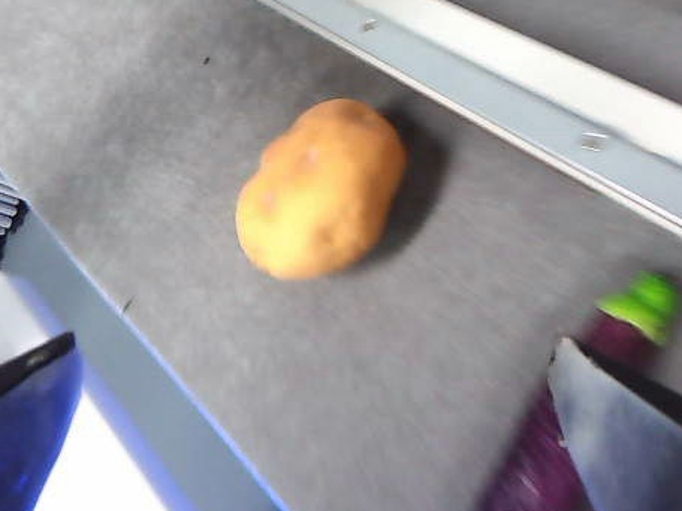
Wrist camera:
1. Question for the scene: gripper goes 29 cm ahead in its facing direction — is the tan-orange potato near 314,203 still beyond it? (yes/no)
no
2. What is the lateral distance, with direction, from the gripper tips to the tan-orange potato near 314,203 in cm?
left by 0.1 cm
